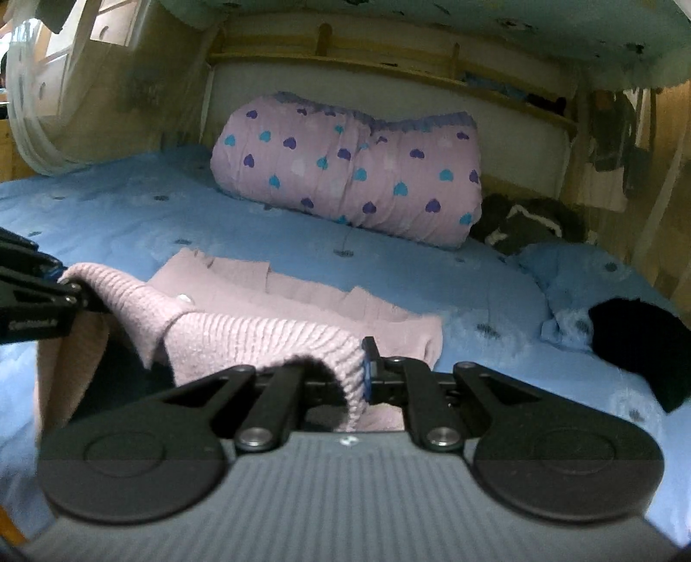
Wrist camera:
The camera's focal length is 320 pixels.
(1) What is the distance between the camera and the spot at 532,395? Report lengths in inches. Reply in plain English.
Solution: The range from the camera to the spot at 532,395 is 2.7 in.
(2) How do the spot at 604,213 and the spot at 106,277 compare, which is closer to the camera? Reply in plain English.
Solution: Of the spot at 604,213 and the spot at 106,277, the lower depth value goes to the spot at 106,277.
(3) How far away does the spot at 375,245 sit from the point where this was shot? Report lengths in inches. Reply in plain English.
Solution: From the lens, the spot at 375,245 is about 33.9 in away.
